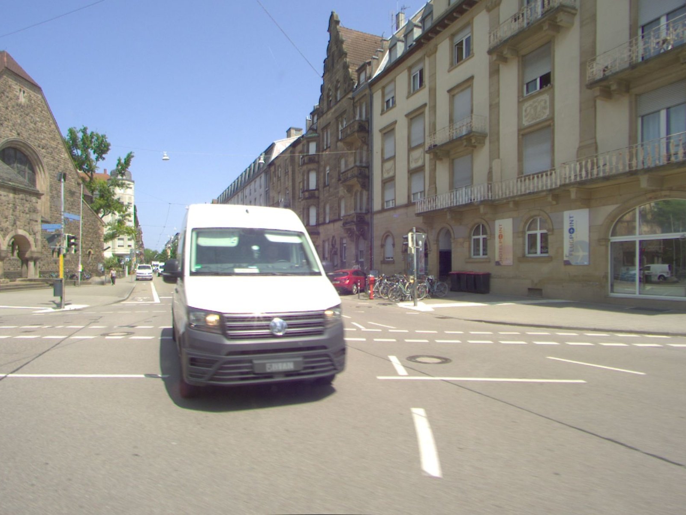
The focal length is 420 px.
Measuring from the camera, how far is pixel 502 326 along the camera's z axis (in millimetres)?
12738

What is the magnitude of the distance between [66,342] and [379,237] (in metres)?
25.6

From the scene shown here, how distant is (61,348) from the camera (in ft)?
26.5

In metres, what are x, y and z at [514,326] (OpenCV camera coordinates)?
(5.18, 2.01, 13.04)

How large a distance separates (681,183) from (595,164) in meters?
2.74

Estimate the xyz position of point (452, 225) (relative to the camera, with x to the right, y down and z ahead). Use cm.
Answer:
(634, -180, 2501)

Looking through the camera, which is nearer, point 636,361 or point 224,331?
point 224,331

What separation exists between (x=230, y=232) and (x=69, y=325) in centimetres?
865

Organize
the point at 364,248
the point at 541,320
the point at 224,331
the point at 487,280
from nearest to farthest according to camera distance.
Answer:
the point at 224,331, the point at 541,320, the point at 487,280, the point at 364,248

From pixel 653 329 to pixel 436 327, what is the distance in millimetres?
5568

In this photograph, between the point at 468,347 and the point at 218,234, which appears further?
the point at 468,347

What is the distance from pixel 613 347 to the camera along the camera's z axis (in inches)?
363

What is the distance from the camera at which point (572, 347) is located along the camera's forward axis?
9.04 metres

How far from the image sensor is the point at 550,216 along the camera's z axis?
754 inches

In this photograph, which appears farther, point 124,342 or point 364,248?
point 364,248

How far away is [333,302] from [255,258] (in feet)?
4.35

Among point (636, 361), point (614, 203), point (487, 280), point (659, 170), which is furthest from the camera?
point (487, 280)

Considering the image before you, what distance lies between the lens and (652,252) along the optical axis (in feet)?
65.6

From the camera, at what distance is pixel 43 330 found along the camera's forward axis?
410 inches

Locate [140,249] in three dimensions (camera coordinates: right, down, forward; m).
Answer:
(-22.06, -0.83, 44.64)

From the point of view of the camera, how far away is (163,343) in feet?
28.5

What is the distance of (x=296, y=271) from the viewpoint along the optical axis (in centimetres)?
572

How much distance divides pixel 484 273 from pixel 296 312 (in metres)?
19.5
